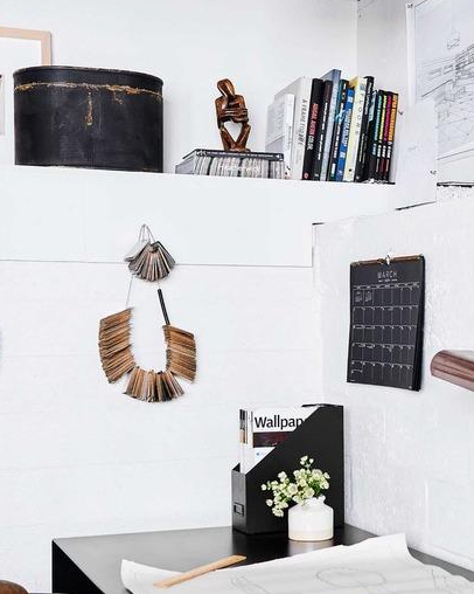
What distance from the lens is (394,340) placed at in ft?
8.65

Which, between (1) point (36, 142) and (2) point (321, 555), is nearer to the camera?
(2) point (321, 555)

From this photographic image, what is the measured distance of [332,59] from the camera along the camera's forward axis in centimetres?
379

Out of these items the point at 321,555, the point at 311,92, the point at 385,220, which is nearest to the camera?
the point at 321,555

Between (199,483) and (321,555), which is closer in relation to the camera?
(321,555)

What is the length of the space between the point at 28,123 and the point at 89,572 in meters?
1.28

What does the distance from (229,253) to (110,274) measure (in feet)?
1.10

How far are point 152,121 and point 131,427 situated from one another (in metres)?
0.85

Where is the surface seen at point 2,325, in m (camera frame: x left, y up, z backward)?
(0.61, -0.08, -2.92)

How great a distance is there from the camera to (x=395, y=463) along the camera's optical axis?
103 inches

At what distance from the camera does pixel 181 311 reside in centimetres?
306

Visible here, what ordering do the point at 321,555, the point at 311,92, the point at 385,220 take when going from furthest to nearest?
the point at 311,92 → the point at 385,220 → the point at 321,555

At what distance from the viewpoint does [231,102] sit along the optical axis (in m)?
3.49

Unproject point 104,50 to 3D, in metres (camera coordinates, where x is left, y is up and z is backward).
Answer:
(0.41, 0.77, -3.60)

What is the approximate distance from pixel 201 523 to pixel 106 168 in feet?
3.27

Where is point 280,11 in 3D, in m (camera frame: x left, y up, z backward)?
(-0.15, 0.93, -3.75)

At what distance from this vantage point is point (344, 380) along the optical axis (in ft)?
9.72

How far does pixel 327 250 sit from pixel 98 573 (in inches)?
46.2

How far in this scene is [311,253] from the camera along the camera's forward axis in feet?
10.4

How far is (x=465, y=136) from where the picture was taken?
3.12 m

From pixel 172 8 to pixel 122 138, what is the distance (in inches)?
31.1

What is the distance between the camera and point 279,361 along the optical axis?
3140 mm

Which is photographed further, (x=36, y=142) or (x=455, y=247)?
(x=36, y=142)
